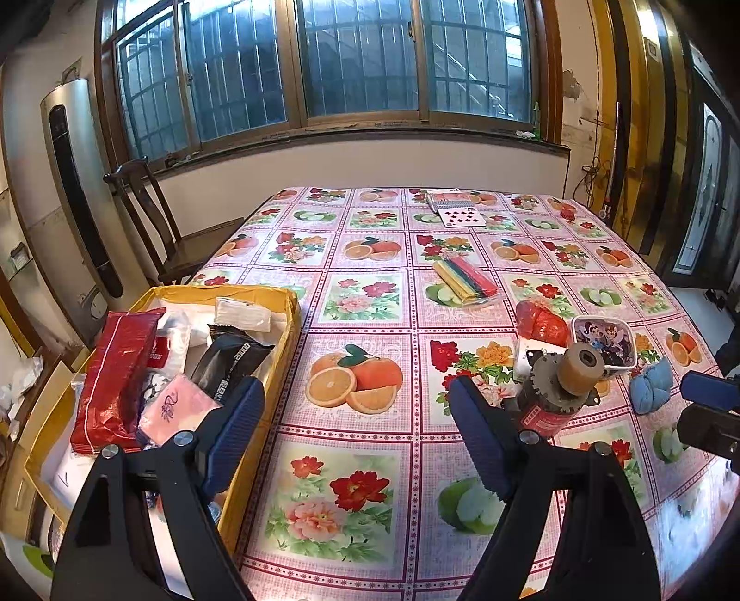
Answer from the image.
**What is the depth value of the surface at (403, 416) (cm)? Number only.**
22.8

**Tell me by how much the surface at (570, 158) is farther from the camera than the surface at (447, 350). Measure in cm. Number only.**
74.7

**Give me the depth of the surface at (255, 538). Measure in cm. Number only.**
14.7

